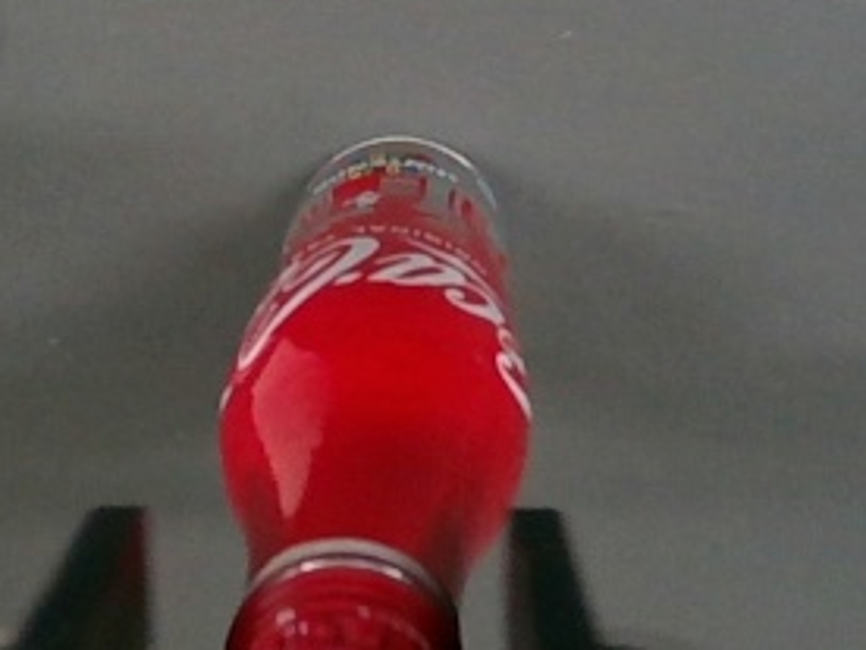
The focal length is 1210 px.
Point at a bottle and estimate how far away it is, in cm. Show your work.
Pixel: (374, 428)
Edge pixels: (232, 493), (514, 499)
Size in pixels = sqrt((514 - 232)**2 + (499 - 493)**2) = 282 px
Real size ~ 3.9 cm
Depth = focal length * real size / size in pixels = 1210 * 3.9 / 282 = 16.7 cm
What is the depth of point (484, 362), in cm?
17.4
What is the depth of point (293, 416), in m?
0.162
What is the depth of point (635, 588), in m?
0.318
